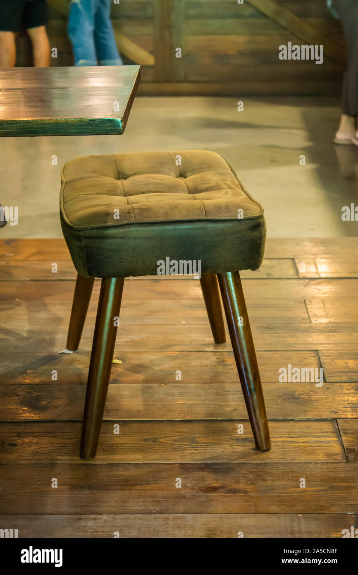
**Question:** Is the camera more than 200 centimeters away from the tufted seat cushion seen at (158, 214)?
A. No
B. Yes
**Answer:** A.

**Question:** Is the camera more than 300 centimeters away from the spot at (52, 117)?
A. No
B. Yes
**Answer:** A.

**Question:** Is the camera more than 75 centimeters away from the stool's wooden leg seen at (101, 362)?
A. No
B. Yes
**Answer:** B.

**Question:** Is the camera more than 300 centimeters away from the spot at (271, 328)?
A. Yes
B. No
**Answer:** B.

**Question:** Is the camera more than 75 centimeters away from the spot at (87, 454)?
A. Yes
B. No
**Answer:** A.

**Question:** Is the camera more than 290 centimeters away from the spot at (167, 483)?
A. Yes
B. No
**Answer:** B.

